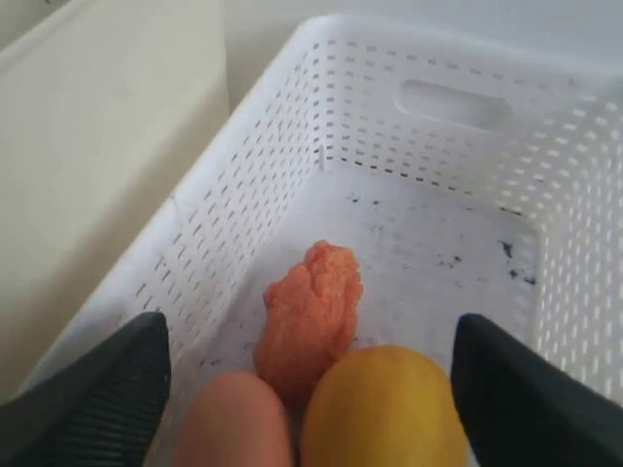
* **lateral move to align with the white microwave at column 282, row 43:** white microwave not found
